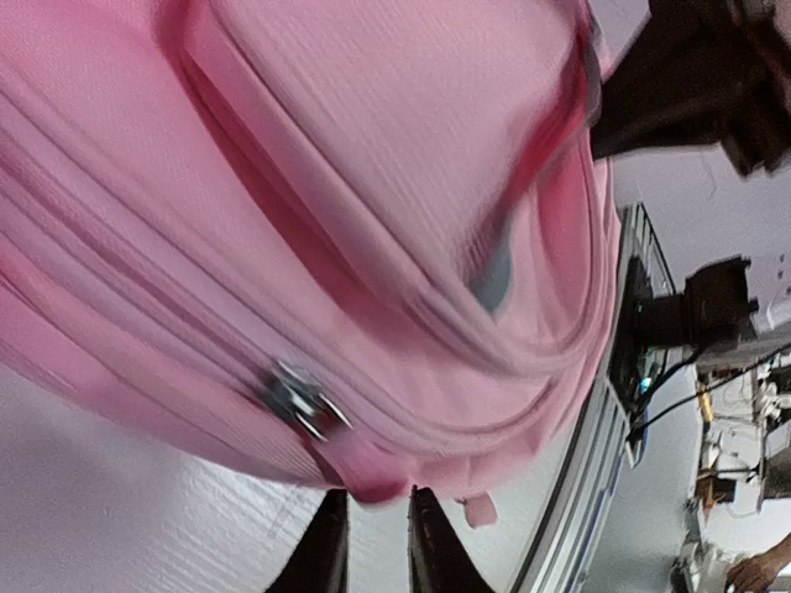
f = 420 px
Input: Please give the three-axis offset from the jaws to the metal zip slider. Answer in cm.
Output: 2.2cm to the left, 1.4cm up, 2.3cm forward
